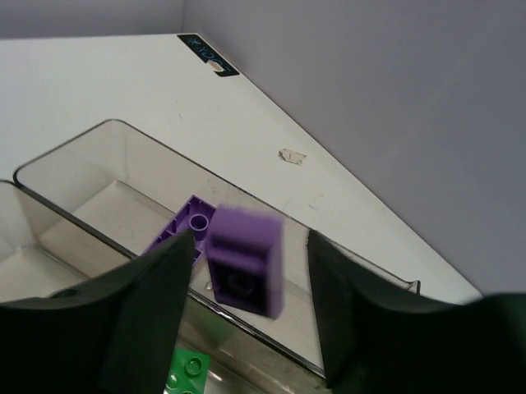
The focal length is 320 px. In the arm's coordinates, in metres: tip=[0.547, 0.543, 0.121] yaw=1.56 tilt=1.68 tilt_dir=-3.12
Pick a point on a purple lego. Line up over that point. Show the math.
Purple lego: pixel (196, 213)
Spot straight below the gripper: (213, 319)
Error right in the image ≈ -0.025 m
Error up in the image ≈ 0.060 m
Image right, in the arm's axes = (cos(yaw), sin(yaw)) = (cos(1.56), sin(1.56)) = (0.011, 1.000)
Image up, in the arm's axes = (-sin(yaw), cos(yaw)) = (-1.000, 0.011)
Move = error right · image right + error up · image up = -0.025 · (0.011, 1.000) + 0.060 · (-1.000, 0.011) = (-0.060, -0.024) m
Target = tip + move = (0.547, 0.543) + (-0.060, -0.024) = (0.487, 0.519) m
Distance to move = √((-0.060)² + (-0.024)²) = 0.065 m
Lined up already (within 0.02 m)? 0.065 ≥ 0.02, so no
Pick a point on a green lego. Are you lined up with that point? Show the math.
Green lego: pixel (189, 368)
Spot straight below the gripper: (213, 319)
Error right in the image ≈ -0.012 m
Error up in the image ≈ -0.038 m
Image right, in the arm's axes = (cos(yaw), sin(yaw)) = (cos(1.56), sin(1.56)) = (0.011, 1.000)
Image up, in the arm's axes = (-sin(yaw), cos(yaw)) = (-1.000, 0.011)
Move = error right · image right + error up · image up = -0.012 · (0.011, 1.000) + (-0.038) · (-1.000, 0.011) = (0.038, -0.012) m
Target = tip + move = (0.547, 0.543) + (0.038, -0.012) = (0.585, 0.531) m
Distance to move = √(0.038² + (-0.012)²) = 0.040 m
Lined up (within 0.02 m)? 0.040 ≥ 0.02, so no
